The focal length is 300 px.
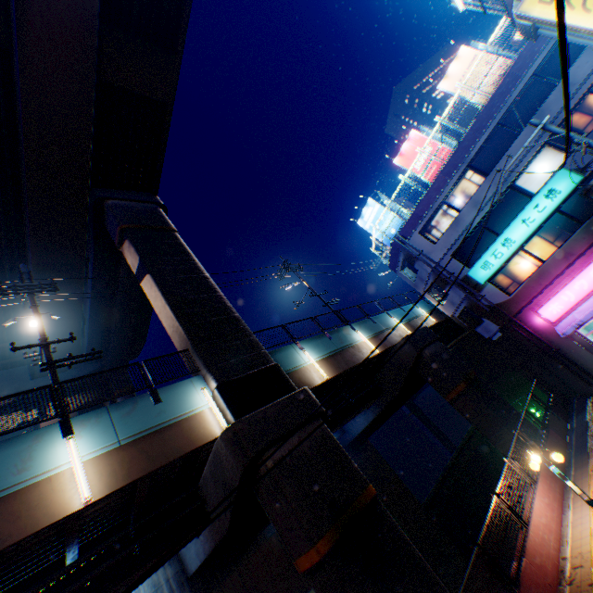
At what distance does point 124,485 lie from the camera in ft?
26.9

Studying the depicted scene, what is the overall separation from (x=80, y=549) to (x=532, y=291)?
25.0 meters

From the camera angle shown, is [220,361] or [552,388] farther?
[552,388]

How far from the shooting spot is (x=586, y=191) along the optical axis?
973 cm

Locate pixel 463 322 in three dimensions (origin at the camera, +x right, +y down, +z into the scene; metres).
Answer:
(13.30, 2.10, 23.58)

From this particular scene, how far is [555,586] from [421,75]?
276ft

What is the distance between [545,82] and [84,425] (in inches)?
1112

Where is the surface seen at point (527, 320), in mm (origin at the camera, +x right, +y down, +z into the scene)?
(14851, 1518, 19047)

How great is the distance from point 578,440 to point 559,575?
320 inches

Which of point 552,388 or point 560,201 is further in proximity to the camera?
point 552,388

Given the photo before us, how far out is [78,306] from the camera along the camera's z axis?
67.3 ft

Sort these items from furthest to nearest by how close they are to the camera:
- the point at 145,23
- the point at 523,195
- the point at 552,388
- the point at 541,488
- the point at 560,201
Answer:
the point at 552,388 > the point at 523,195 > the point at 560,201 > the point at 145,23 > the point at 541,488

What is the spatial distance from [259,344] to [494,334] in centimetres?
1761

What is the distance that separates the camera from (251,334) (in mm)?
13875

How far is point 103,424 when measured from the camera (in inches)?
356

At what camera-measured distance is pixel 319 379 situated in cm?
1445

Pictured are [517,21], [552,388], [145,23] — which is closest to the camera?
[517,21]

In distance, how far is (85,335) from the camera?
894 inches

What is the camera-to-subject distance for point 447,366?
19141 millimetres

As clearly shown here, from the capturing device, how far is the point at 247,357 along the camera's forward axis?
12695mm

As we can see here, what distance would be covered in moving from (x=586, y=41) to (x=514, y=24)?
2251 millimetres

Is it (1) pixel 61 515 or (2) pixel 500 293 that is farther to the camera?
(2) pixel 500 293

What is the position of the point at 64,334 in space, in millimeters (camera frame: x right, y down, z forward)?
(-16684, 2764, 21312)
